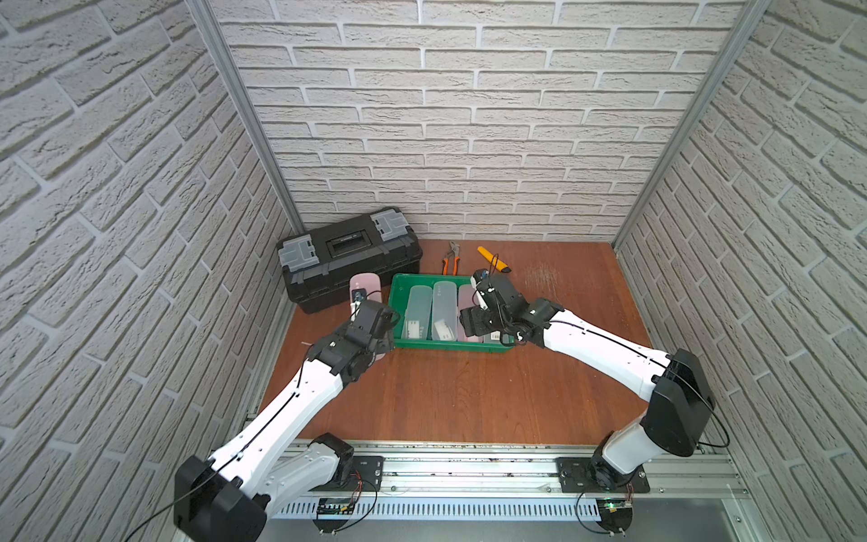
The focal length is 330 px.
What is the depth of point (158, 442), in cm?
63.6
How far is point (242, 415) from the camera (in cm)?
88.7
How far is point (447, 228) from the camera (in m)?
1.223
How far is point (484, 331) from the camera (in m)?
0.748
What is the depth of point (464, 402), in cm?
86.7
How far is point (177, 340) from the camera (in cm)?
67.1
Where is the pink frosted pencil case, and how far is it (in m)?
(371, 282), 0.830 m
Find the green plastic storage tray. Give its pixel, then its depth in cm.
(399, 284), 106.9 cm
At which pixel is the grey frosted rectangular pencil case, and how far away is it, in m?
(495, 336), 0.927 m
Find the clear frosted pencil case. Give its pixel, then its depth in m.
(415, 326), 0.985 m
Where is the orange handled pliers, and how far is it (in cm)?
(455, 248), 120.5 cm
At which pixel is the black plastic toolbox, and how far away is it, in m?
(319, 266), 0.928 m
